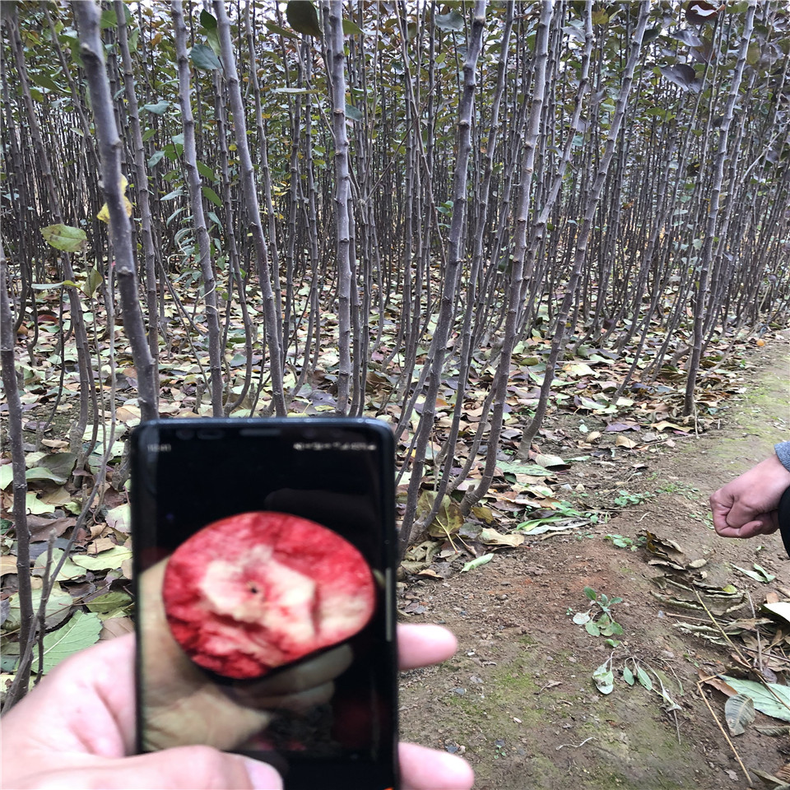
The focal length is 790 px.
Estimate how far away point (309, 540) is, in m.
0.427
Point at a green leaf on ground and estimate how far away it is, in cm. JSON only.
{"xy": [68, 640], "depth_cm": 66.1}
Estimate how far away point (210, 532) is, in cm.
42.4
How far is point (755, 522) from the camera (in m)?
0.719
